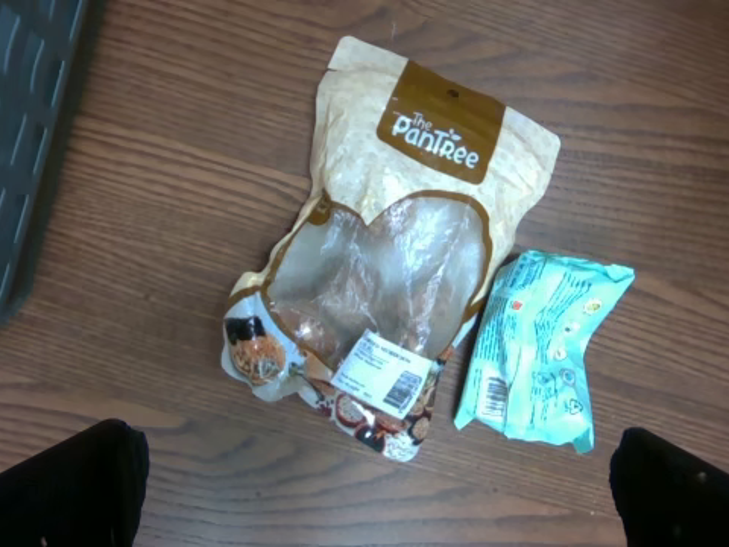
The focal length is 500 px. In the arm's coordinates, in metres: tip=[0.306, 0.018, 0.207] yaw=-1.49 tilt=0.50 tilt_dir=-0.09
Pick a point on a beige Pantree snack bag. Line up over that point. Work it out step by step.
Beige Pantree snack bag: pixel (348, 319)
Spot straight below the gripper: (342, 347)
Error right in the picture ≈ 0.003 m
Error up in the picture ≈ 0.016 m
Picture right, in the arm's axes = (cos(yaw), sin(yaw)) = (cos(-1.49), sin(-1.49)) = (0.081, -0.997)
Picture up, in the arm's axes = (-sin(yaw), cos(yaw)) = (0.997, 0.081)
Move = error right × picture right + error up × picture up = 0.003 × (0.081, -0.997) + 0.016 × (0.997, 0.081) = (0.016, -0.002) m
Goal = tip + move = (0.306, 0.018) + (0.016, -0.002) = (0.322, 0.016) m
Distance to move = √(0.016² + (-0.002)²) = 0.016 m
Lined up before the move (within 0.02 m)? 0.016 < 0.02, so yes
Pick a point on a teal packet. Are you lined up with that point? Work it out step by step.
Teal packet: pixel (558, 294)
Spot straight below the gripper: (342, 347)
Error right in the picture ≈ 0.124 m
Error up in the picture ≈ 0.032 m
Picture right, in the arm's axes = (cos(yaw), sin(yaw)) = (cos(-1.49), sin(-1.49)) = (0.081, -0.997)
Picture up, in the arm's axes = (-sin(yaw), cos(yaw)) = (0.997, 0.081)
Move = error right × picture right + error up × picture up = 0.124 × (0.081, -0.997) + 0.032 × (0.997, 0.081) = (0.042, -0.121) m
Goal = tip + move = (0.306, 0.018) + (0.042, -0.121) = (0.348, -0.103) m
Distance to move = √(0.042² + (-0.121)²) = 0.128 m
Lined up (within 0.02 m)? 0.128 ≥ 0.02, so no
